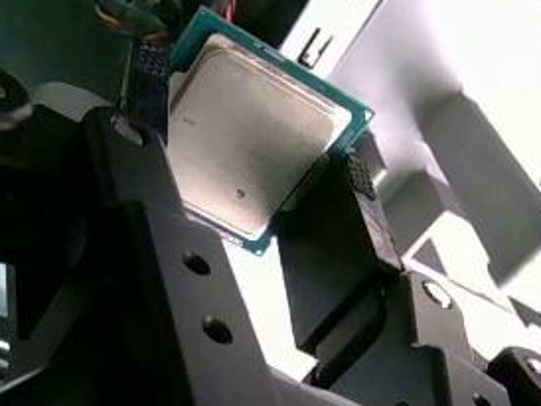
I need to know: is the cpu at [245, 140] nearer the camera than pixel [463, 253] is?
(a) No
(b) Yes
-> (b) Yes
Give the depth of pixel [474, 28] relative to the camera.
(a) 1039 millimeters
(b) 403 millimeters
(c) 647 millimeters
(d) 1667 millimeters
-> (b) 403 millimeters
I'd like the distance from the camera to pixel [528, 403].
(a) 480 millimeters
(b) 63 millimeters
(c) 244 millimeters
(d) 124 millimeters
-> (d) 124 millimeters
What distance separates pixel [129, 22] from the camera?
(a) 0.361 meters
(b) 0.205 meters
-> (a) 0.361 meters
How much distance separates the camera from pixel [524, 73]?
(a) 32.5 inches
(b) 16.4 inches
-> (b) 16.4 inches
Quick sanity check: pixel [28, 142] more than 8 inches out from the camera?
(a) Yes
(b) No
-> (b) No
